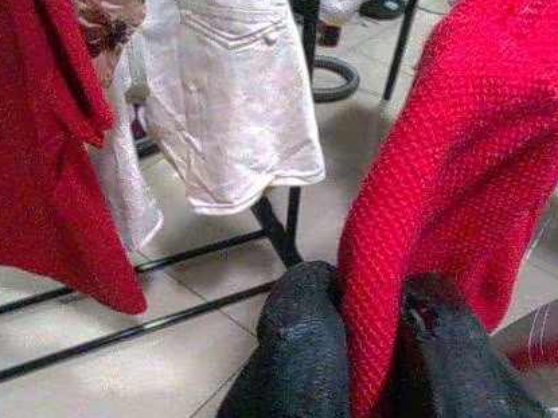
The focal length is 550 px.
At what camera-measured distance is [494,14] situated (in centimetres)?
8.6

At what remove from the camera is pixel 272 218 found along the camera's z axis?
117.8cm

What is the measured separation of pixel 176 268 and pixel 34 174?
0.466 m

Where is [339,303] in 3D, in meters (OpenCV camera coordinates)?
(0.008, 0.013, 0.073)

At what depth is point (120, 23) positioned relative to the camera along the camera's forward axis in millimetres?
532

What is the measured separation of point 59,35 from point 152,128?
0.209 m

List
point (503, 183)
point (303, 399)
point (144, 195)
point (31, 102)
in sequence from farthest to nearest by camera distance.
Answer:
point (144, 195) > point (31, 102) > point (503, 183) > point (303, 399)

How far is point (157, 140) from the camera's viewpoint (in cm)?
71.5

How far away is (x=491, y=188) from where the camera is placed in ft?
0.302

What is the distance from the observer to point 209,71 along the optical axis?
2.108ft

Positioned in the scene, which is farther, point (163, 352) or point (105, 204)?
point (163, 352)

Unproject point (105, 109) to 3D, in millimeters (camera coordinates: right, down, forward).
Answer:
(-169, -96, 558)

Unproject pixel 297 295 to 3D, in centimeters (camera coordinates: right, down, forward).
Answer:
(0.2, 1.1, 7.2)

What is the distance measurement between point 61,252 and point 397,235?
785 millimetres

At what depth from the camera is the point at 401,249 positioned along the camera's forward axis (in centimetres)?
7.3

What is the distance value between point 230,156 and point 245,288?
18.48 inches

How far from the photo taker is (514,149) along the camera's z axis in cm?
8.7

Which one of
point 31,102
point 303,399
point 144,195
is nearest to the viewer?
point 303,399

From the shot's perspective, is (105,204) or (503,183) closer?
(503,183)

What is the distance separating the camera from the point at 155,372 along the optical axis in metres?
0.917

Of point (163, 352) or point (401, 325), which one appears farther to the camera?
point (163, 352)

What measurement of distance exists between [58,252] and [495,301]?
2.511 feet
